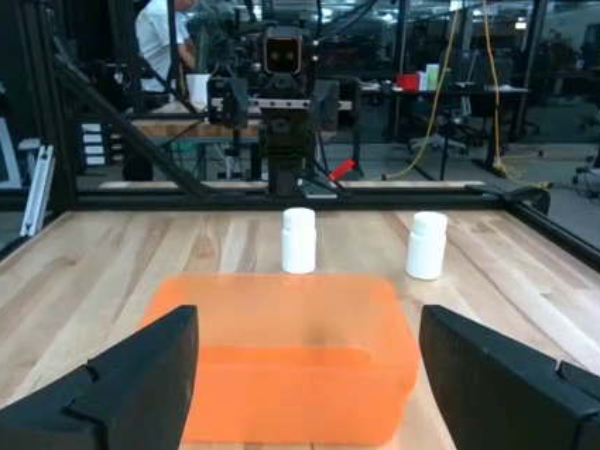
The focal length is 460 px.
What advance is still needed to bring the fingertips level with the orange basket at pixel <309, 354>? -> Approximately 24 cm
in gripper frame, up/down to the orange basket at pixel <309, 354>? -> Down 16 cm
